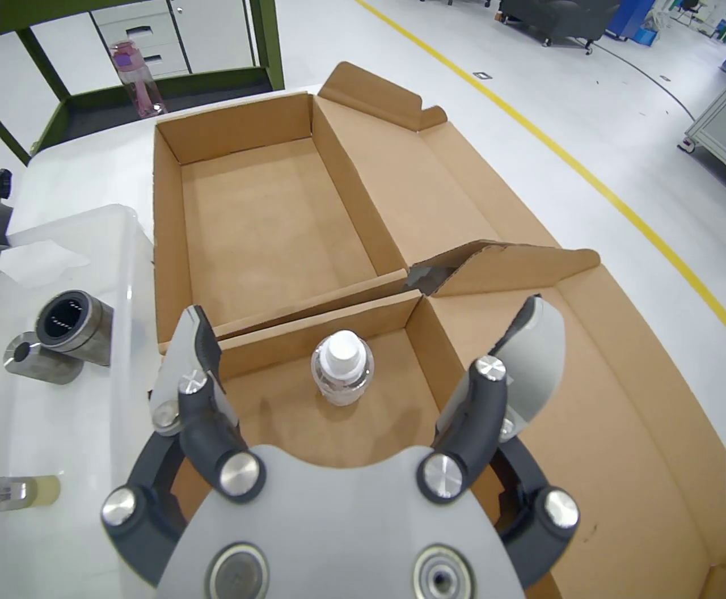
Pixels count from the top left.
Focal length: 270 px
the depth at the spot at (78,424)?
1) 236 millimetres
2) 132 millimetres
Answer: 1
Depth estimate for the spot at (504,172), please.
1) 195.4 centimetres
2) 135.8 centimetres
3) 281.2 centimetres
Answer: 2
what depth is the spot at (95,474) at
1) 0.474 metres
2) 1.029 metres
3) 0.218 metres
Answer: 3
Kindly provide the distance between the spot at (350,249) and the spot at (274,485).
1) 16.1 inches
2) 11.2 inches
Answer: 2
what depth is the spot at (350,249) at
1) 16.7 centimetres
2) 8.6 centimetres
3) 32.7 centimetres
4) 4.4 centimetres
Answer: 3
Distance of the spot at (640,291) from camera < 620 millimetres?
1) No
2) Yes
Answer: 1
